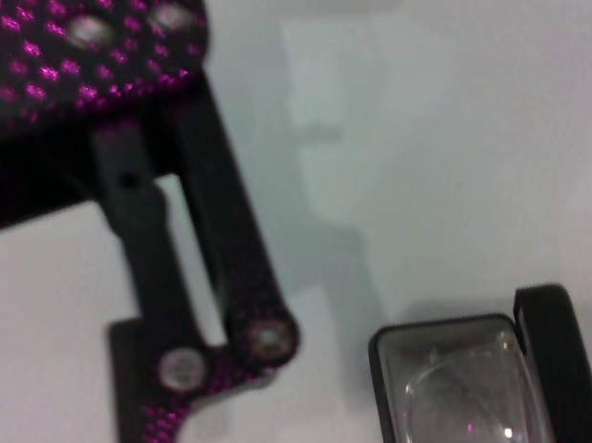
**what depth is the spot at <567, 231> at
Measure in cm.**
Approximately 29.0 centimeters

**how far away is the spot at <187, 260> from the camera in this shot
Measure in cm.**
Approximately 25.9 centimeters

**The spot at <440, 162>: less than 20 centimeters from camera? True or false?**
False

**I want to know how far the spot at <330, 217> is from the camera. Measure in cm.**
Approximately 27.4 centimeters

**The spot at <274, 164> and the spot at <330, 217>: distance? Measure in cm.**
Approximately 3.7 centimeters

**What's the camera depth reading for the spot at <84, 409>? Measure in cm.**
Approximately 23.1 centimeters

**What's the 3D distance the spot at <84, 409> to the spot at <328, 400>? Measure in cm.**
Approximately 9.8 centimeters

